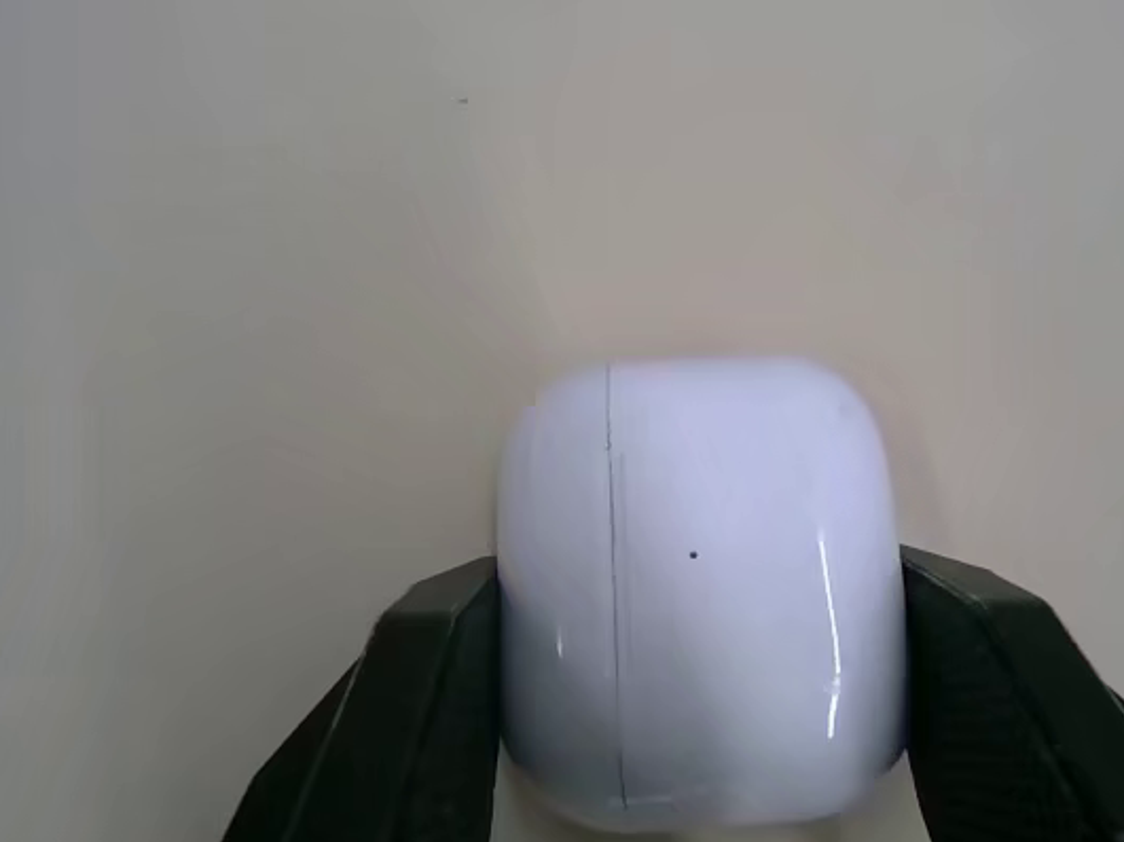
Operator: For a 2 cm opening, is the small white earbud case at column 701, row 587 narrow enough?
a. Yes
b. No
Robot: b
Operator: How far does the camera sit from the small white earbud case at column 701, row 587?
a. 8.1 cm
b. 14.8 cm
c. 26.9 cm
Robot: a
